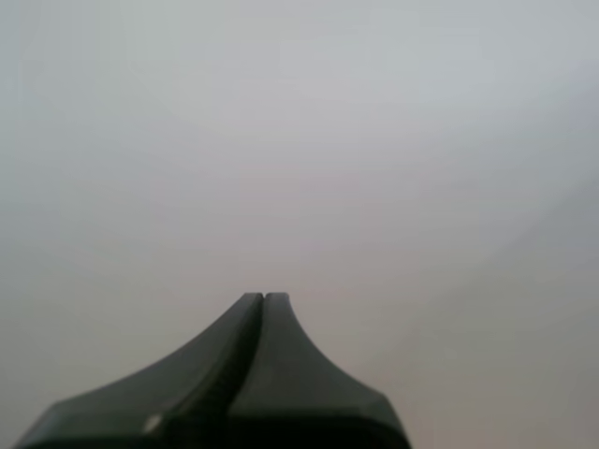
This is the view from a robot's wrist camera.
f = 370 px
(1) Range to pixel (513, 275)? Give it in mm. Digits only.
Solution: 537
(2) i need the depth for pixel (142, 98)
Give it in mm. Digits only.
Solution: 480
(3) From pixel (142, 98), how far is pixel (175, 62)? Give it in mm. Digits only.
Solution: 65
(4) More than 300 mm between the camera and pixel (175, 62)? Answer yes or no.
Solution: Yes.
